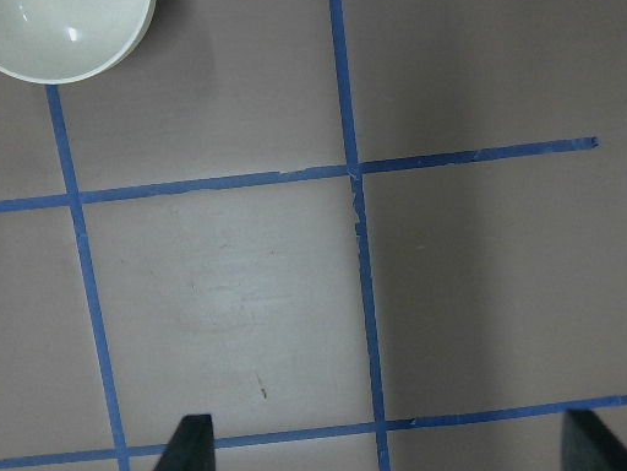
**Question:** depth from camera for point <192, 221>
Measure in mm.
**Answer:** around 493 millimeters

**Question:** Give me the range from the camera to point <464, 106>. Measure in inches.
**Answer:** around 18.3 inches

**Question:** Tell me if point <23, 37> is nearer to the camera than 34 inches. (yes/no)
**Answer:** yes

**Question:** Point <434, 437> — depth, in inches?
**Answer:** around 20.8 inches

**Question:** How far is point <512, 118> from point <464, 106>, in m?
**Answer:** around 0.042 meters

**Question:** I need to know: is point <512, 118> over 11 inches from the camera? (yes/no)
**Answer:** yes

